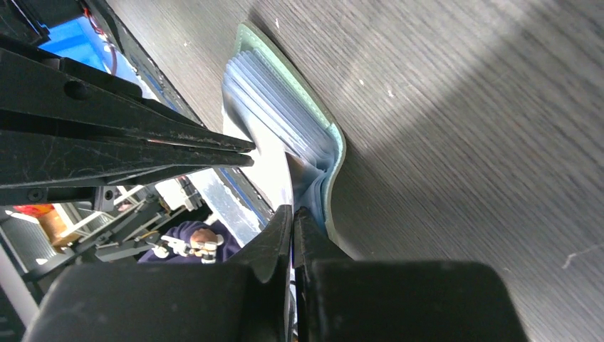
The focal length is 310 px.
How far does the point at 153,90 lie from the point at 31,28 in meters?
0.158

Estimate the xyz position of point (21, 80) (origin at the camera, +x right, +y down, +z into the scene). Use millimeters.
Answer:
(-101, -34, 111)

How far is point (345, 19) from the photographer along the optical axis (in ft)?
0.303

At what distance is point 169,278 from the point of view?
1.30 inches

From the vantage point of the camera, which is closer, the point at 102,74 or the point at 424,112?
the point at 424,112

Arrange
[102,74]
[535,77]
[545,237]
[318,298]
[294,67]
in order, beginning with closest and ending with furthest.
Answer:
[318,298], [535,77], [545,237], [294,67], [102,74]

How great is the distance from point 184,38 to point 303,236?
18.5cm

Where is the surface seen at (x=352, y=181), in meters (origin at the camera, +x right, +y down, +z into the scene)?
(0.026, 0.003, 0.148)

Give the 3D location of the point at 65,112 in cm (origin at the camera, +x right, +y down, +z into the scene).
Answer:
(-9.2, -2.5, 12.1)

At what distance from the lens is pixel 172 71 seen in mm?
307

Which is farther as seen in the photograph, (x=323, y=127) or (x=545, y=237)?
(x=323, y=127)

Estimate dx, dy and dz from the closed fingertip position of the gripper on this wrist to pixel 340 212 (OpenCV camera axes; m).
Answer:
(0.028, 0.004, 0.035)

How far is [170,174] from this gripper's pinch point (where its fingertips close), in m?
0.077

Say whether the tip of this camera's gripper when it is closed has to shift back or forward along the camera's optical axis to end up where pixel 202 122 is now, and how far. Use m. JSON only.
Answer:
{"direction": "forward", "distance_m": 0.190}

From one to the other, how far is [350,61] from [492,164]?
0.173ft

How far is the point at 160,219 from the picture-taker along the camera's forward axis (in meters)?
1.067

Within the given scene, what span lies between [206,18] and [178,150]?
0.261 ft

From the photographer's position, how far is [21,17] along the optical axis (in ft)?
1.243

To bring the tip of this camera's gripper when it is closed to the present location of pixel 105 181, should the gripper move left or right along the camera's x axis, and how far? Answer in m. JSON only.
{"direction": "left", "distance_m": 0.091}

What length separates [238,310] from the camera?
3.6 centimetres

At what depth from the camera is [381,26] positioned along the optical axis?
84 millimetres

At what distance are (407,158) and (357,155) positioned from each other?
0.028 metres

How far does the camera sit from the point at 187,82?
0.925 feet

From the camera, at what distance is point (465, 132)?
0.272ft

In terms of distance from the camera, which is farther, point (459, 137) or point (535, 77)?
point (459, 137)

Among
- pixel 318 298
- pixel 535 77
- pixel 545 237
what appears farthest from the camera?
pixel 545 237

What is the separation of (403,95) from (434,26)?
0.91 inches
